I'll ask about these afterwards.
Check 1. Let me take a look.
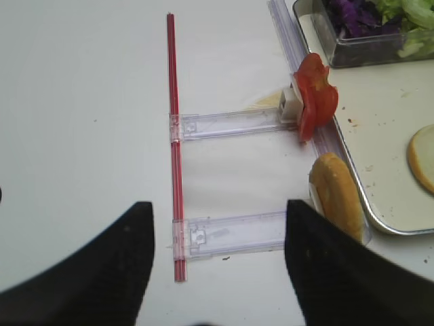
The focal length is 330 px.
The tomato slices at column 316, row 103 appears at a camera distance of 31.0cm.
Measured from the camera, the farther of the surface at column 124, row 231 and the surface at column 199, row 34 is the surface at column 199, row 34.
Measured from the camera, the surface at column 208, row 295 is 28.3cm away.
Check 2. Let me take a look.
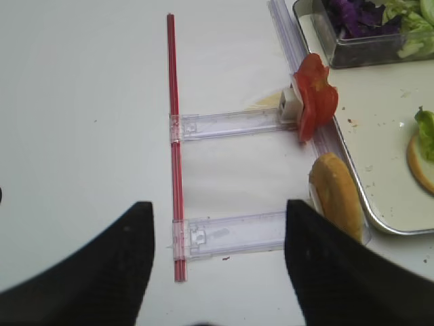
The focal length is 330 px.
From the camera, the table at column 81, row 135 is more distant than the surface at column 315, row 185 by 8.2cm.
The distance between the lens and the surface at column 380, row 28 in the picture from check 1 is 38.2cm.
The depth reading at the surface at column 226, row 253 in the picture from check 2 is 30.2cm.
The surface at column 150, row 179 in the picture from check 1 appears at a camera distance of 33.3cm.
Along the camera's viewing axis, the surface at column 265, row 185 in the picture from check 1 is 33.0cm out.
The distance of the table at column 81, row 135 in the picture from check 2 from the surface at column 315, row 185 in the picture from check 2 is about 25.0cm.
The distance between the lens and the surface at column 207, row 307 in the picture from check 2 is 28.2cm.
